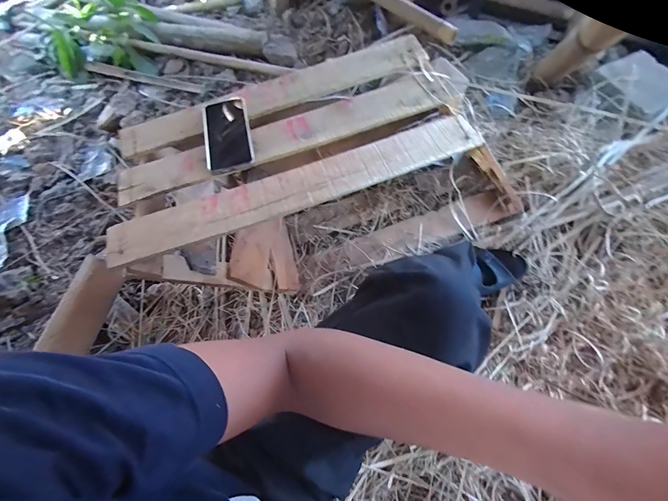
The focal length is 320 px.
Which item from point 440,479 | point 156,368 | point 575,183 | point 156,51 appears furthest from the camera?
point 156,51

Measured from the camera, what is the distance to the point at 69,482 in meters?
0.144

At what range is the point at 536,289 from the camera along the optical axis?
67.1 cm

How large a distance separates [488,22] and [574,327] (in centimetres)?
100.4

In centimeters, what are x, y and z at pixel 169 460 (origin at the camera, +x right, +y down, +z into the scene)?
(-9.3, 11.9, 17.9)

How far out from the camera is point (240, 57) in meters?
1.128

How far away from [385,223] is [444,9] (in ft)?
2.991

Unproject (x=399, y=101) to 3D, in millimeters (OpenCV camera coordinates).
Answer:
(118, -269, 571)

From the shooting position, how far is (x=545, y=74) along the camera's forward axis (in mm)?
884

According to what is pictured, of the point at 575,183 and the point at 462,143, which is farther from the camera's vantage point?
the point at 575,183

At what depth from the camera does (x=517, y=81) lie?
1.006 metres

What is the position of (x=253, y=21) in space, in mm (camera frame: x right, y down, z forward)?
(-313, -890, 1231)

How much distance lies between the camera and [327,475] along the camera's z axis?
33.6cm

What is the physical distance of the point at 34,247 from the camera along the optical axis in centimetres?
81.8

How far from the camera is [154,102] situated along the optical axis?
1066 millimetres

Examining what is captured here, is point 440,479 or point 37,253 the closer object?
point 440,479

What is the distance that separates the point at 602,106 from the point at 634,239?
395 mm

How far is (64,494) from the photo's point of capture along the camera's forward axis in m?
0.142

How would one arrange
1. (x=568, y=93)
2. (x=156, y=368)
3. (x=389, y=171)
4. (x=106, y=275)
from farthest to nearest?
(x=568, y=93), (x=106, y=275), (x=389, y=171), (x=156, y=368)

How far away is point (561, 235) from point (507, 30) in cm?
73.7

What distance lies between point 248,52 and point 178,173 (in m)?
0.798

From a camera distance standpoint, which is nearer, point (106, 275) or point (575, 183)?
point (106, 275)

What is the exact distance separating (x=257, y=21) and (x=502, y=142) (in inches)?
40.69
